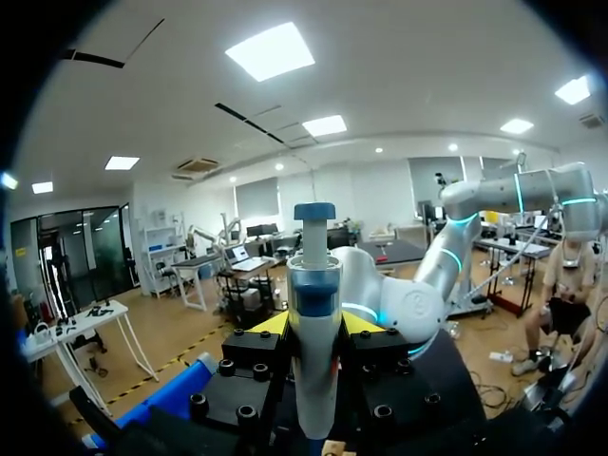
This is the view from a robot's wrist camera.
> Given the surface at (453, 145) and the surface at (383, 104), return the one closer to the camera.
surface at (383, 104)
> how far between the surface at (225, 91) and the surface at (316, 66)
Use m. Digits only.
0.95
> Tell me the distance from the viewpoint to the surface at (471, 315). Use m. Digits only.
1.59
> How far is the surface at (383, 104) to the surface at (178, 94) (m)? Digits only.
2.47
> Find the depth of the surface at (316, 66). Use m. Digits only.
1.39
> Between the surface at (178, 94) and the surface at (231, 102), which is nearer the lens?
surface at (178, 94)
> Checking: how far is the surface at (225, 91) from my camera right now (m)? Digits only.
1.52
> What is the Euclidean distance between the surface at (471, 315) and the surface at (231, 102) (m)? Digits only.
3.58
